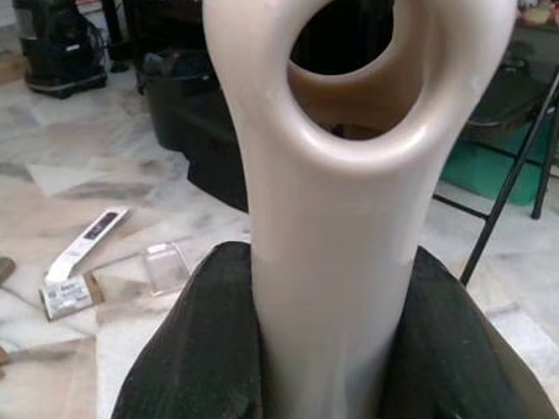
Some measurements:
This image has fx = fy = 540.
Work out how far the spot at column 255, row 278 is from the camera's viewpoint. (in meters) The camera is 0.073 m from the spot at column 255, row 278.
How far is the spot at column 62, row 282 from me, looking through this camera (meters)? Close to 1.218 m.
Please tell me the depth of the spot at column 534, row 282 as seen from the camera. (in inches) I'd estimate 49.0 in.
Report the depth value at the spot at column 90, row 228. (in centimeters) Roughly 139.8 cm.
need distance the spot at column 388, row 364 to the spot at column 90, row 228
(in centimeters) roughly 142.0 cm
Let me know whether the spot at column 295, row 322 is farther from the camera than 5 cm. yes
